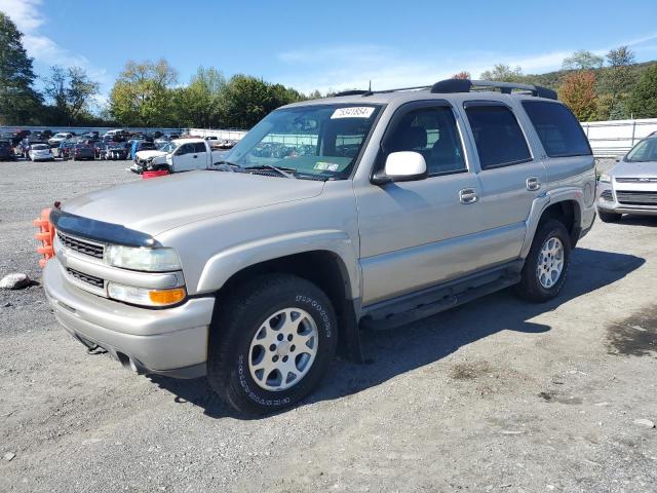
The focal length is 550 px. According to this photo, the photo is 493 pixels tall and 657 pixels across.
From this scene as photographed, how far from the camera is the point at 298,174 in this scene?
3.82 meters

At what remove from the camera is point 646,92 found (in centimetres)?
5162

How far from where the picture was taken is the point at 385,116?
12.9 ft

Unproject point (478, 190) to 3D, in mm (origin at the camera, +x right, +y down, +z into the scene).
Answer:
(1218, -453, 4430)

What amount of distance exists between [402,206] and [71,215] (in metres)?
2.18

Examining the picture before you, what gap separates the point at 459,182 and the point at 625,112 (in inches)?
2270

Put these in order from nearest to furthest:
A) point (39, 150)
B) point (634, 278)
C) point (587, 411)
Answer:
point (587, 411) → point (634, 278) → point (39, 150)

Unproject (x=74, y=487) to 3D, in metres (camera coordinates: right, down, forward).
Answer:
(-1.28, 1.21, 2.76)

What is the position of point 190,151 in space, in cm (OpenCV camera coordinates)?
(-699, -481, 2770)

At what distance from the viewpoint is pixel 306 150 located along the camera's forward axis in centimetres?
407

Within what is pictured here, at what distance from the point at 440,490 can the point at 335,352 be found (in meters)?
1.29

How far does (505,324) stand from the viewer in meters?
4.98

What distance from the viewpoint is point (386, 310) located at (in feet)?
12.9

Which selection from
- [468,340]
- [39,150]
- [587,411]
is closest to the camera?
[587,411]

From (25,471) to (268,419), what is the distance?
1.33 meters

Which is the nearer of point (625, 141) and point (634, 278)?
point (634, 278)

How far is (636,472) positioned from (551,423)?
21.8 inches

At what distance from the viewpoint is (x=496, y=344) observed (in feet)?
14.8

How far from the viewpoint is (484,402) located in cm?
354

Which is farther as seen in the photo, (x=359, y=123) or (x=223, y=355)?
(x=359, y=123)

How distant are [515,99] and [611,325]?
7.46 feet

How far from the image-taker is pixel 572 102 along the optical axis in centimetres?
6425
